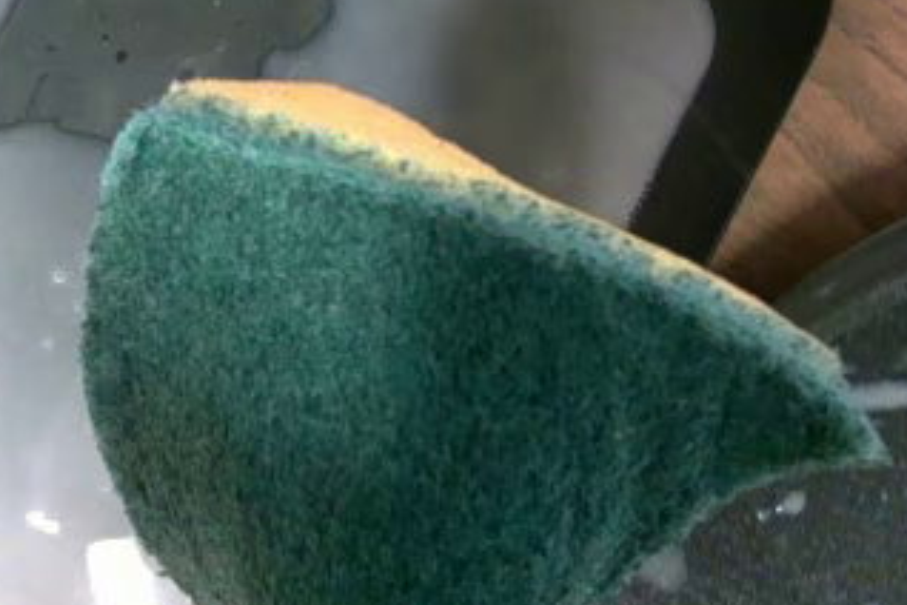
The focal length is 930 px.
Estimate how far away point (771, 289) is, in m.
0.227
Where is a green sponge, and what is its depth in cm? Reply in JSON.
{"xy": [437, 395], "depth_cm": 7.0}
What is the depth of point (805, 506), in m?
0.231
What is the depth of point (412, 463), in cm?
7.1
